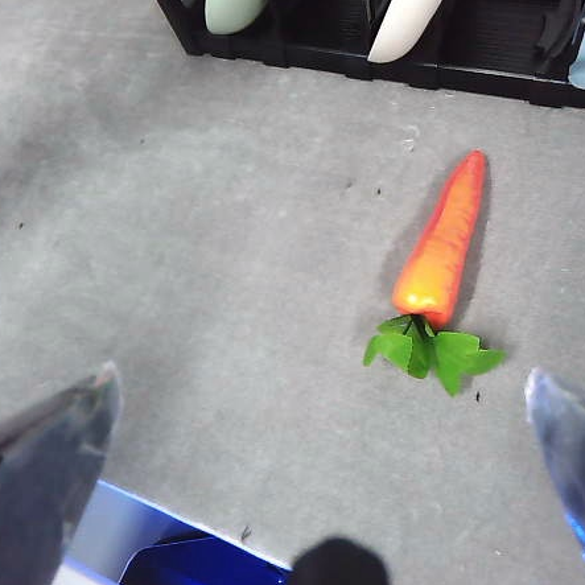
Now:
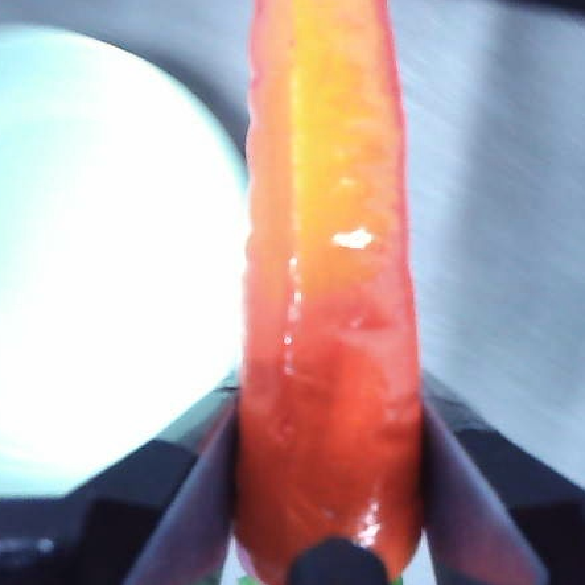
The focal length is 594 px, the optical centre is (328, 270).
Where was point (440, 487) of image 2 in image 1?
on the gripper
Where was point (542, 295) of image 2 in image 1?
[485, 231]
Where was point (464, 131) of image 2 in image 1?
[438, 151]
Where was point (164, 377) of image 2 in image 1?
[262, 286]
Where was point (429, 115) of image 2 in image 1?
[418, 144]
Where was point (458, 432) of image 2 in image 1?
on the gripper
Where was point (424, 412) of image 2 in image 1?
on the gripper
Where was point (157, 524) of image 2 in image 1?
on the gripper
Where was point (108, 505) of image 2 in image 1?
on the gripper
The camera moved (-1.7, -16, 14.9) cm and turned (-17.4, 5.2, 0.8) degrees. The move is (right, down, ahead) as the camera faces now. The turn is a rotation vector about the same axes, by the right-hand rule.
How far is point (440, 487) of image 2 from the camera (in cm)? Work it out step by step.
Match in image 1: it moves with the camera, so can't triangulate
Depth by eye ≈ 9.8 cm
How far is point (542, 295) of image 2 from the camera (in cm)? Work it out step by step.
Match in image 1: (485, 231)
Lens distortion: small
Corrected for the turn = (485, 231) rotated by (17.4, -5.2, -0.8) degrees = (435, 41)
Parallax in y = 41 - 295 = -254 px
Pixels from centre = 41 - 270 = -229 px
Depth = (focal length · move down - pixels from centre · move ahead) / parallax = (594 · (-16) - (-229) · 14.9) / (-254) = (-9504 - (-3412.1)) / (-254) = -6091.9 / (-254) = 24.0 cm
